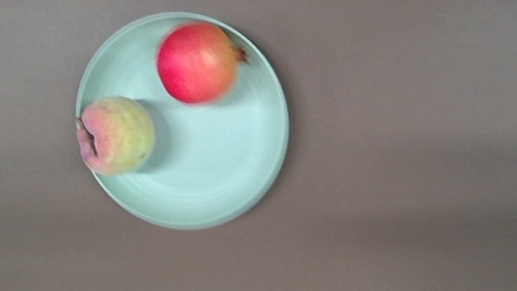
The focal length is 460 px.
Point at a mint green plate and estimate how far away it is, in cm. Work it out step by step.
Position in the image: (218, 156)
Edge pixels: (155, 15), (214, 225)
Apparent span = sqrt((214 - 155)**2 + (225 - 15)**2) = 218 px
Physical span ~ 23.3 cm
Distance = focal length * physical span / apparent span = 460 * 23.3 / 218 = 49.2 cm
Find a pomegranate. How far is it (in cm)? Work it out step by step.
Position in the image: (196, 58)
Edge pixels: (169, 94), (224, 33)
Apparent span = sqrt((224 - 169)**2 + (94 - 33)**2) = 82 px
Physical span ~ 7.7 cm
Distance = focal length * physical span / apparent span = 460 * 7.7 / 82 = 43.2 cm
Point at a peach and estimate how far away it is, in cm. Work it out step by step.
Position in the image: (115, 127)
Edge pixels: (107, 97), (124, 172)
Apparent span = sqrt((124 - 107)**2 + (172 - 97)**2) = 77 px
Physical span ~ 7.6 cm
Distance = focal length * physical span / apparent span = 460 * 7.6 / 77 = 45.4 cm
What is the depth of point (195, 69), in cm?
42.1
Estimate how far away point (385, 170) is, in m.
0.491
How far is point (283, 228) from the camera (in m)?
0.514
